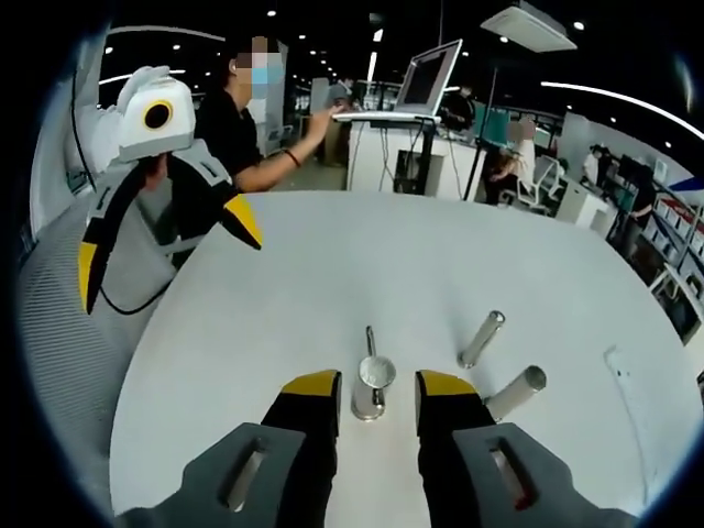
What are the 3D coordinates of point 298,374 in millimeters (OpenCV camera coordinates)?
(-55, 85, 169)

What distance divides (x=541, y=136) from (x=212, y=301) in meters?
5.65

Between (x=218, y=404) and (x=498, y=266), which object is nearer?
(x=218, y=404)

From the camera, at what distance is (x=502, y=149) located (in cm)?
129.3

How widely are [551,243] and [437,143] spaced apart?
160.4cm

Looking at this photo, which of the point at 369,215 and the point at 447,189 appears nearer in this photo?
the point at 369,215

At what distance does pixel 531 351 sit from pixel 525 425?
0.287 feet

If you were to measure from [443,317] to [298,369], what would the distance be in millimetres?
150

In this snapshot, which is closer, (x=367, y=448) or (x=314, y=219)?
(x=367, y=448)

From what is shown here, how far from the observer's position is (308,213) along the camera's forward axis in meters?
0.38

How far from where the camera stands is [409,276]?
276 mm

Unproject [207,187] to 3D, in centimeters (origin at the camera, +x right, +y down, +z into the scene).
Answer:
(-13.3, -6.8, 15.3)

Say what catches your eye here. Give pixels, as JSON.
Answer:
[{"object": "person", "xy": [248, 133]}]

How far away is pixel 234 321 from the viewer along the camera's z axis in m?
0.20

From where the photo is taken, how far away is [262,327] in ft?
0.66

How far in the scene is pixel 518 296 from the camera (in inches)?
10.32

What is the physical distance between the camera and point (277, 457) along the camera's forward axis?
47 mm

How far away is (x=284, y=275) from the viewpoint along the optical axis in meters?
0.26
